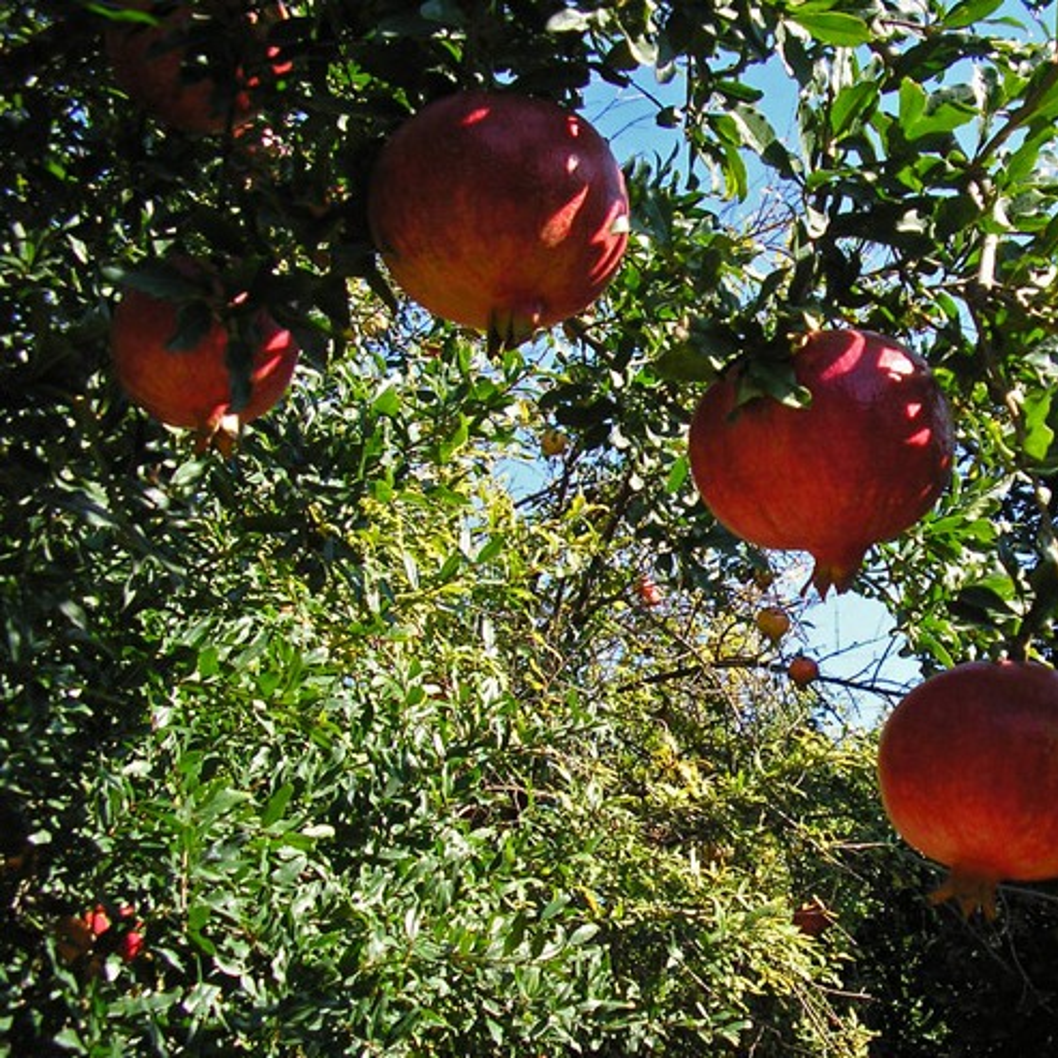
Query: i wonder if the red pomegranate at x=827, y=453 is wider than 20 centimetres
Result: No
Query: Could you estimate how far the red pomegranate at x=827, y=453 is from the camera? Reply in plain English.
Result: Around 65.3 centimetres.
